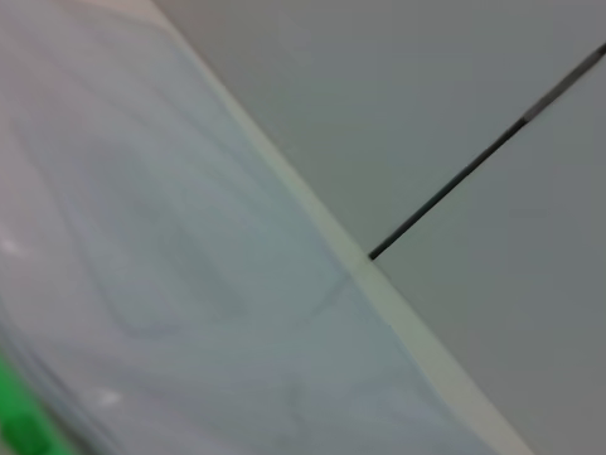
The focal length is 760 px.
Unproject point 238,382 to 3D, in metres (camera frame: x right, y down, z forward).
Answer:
(-0.023, 0.056, 0.276)

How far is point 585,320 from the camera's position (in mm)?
410

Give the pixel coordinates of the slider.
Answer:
(24, 435)

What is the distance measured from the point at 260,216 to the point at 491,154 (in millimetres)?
135

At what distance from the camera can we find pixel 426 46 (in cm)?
43.2

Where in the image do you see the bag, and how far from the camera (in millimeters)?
(156,241), 304 millimeters

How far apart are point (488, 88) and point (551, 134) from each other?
42mm

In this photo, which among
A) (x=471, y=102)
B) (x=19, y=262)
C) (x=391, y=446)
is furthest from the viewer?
(x=471, y=102)

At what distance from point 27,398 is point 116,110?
7.20 inches

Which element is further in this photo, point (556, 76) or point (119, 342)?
point (556, 76)

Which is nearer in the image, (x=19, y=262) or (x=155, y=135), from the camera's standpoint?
(x=19, y=262)

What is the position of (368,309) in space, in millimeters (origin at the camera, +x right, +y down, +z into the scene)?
(35, 44, 404)

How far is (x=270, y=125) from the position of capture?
0.489 metres

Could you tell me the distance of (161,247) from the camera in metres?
0.303

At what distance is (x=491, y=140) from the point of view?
42.0 cm

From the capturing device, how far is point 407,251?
452 mm

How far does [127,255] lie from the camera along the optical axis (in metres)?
0.283

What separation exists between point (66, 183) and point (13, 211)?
3.5 cm

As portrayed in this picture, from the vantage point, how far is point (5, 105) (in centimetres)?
29.6
